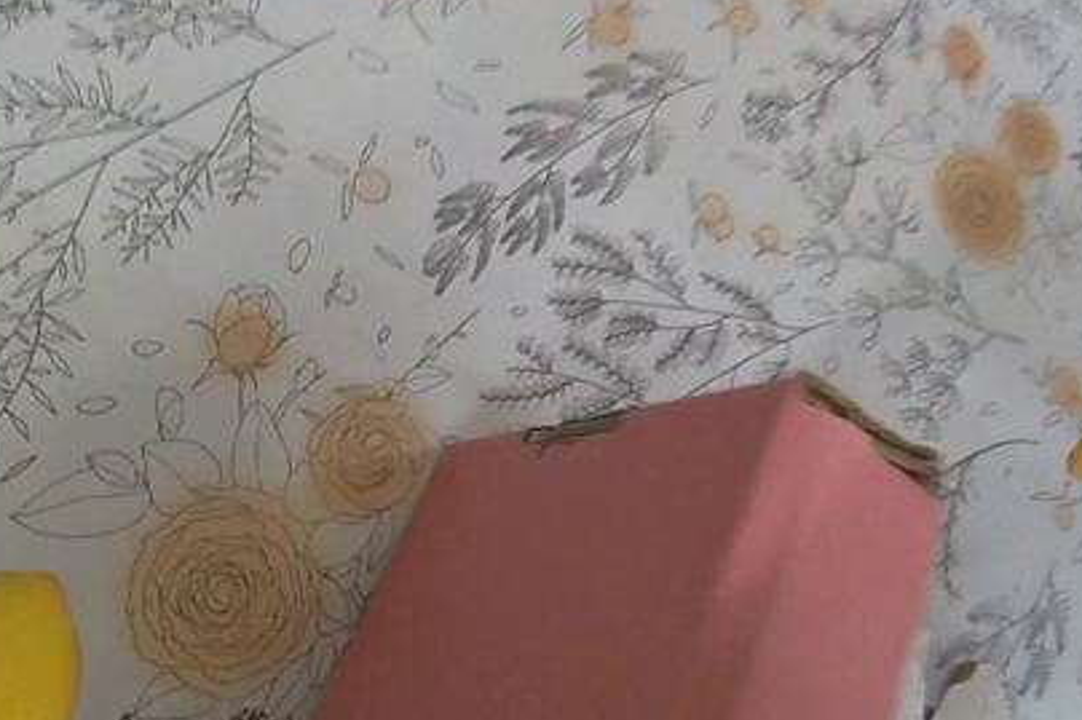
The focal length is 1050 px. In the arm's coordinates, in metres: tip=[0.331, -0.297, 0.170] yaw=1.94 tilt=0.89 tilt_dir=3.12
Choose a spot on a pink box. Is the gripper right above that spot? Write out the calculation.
Pink box: at (630, 654)
Going straight down, the gripper lands at: (287, 608)
Gap right in the picture ≈ 0.023 m
Gap up in the picture ≈ -0.006 m
Picture right, in the arm's axes = (cos(yaw), sin(yaw)) = (cos(1.94), sin(1.94)) = (-0.361, 0.933)
Picture up, in the arm's axes = (-sin(yaw), cos(yaw)) = (-0.933, -0.361)
Move = gap right * picture right + gap up * picture up = 0.023 * (-0.361, 0.933) + (-0.006) * (-0.933, -0.361) = (-0.003, 0.024) m
Goal = tip + move = (0.331, -0.297) + (-0.003, 0.024) = (0.328, -0.273) m
Distance to move = sqrt((-0.003)^2 + 0.024^2) = 0.024 m
Lined up (within 0.02 m)? 0.024 >= 0.02, so no
